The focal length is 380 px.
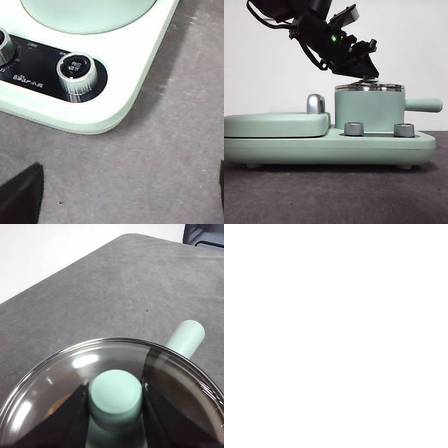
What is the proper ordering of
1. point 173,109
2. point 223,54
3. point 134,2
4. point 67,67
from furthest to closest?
point 223,54 → point 173,109 → point 134,2 → point 67,67

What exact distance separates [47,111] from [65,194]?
7.7 cm

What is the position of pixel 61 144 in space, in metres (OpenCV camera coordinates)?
(-0.049, 0.031, 0.369)

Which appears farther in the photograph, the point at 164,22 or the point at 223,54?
the point at 223,54

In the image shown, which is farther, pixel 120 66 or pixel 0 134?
pixel 0 134

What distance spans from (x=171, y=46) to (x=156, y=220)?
192 millimetres

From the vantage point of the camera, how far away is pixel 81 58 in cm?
32.6

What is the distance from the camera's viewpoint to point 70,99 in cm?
32.6

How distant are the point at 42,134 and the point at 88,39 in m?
0.104

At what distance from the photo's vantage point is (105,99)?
0.325 m

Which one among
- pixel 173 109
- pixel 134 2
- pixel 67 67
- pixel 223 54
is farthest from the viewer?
pixel 223 54

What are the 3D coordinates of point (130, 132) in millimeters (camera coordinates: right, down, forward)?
(18, 20, 369)

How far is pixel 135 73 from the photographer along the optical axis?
338 millimetres

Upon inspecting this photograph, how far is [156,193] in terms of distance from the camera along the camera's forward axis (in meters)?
0.337

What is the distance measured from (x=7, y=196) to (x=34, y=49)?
0.894 ft

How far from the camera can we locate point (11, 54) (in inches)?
13.66

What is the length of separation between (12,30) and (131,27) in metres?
0.117

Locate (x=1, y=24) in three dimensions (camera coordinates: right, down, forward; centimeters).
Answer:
(-11.1, -8.8, 37.8)

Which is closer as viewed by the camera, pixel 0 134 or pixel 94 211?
pixel 94 211

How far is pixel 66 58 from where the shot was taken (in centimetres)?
32.7

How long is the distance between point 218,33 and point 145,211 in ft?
0.721

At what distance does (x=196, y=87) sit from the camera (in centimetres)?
38.9

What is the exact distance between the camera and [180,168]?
347 mm
